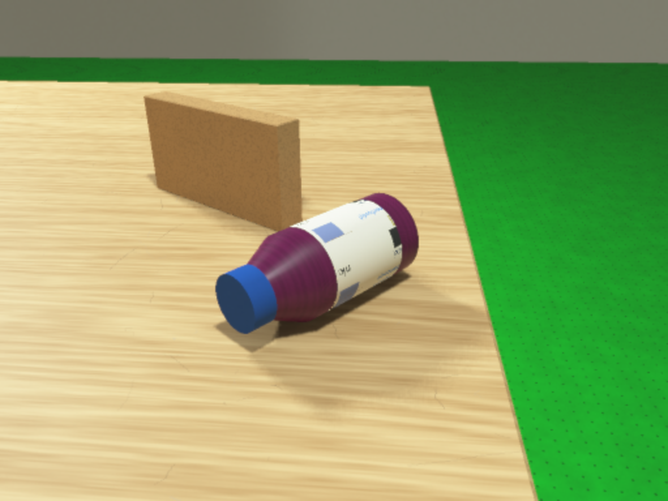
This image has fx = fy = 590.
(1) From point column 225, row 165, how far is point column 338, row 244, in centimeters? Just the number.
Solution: 15
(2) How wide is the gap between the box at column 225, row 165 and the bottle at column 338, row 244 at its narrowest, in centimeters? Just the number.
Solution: 6
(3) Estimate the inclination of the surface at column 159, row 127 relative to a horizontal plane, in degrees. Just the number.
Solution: 90
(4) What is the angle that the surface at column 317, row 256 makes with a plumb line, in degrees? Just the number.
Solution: 45
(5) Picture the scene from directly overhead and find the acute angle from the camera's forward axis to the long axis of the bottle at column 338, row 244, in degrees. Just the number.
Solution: 45
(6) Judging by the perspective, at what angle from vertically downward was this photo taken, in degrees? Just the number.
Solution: 63
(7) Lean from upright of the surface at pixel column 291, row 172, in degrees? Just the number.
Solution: 0
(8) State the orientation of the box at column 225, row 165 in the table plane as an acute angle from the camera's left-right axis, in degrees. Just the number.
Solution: 39
